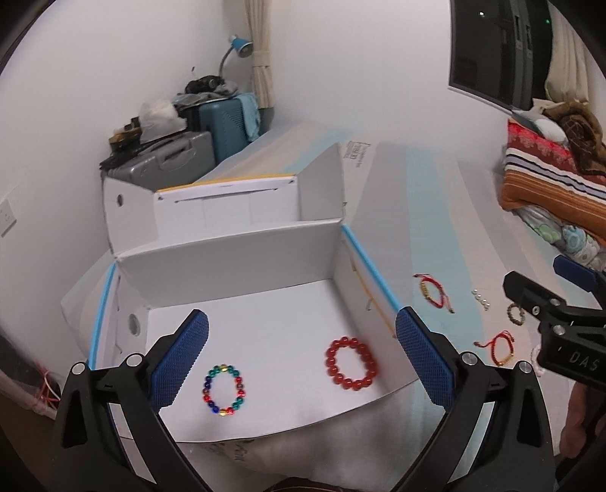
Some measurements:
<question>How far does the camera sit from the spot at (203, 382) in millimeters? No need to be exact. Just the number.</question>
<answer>249</answer>
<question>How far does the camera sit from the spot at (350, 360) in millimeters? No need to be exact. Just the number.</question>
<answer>286</answer>
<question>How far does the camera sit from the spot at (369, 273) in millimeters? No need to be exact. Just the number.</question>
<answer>264</answer>
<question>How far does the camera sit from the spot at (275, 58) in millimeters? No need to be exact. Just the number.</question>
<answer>963</answer>
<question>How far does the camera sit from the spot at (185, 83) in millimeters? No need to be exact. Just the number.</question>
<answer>825</answer>
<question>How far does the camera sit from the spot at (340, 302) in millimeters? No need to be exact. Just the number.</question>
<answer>360</answer>
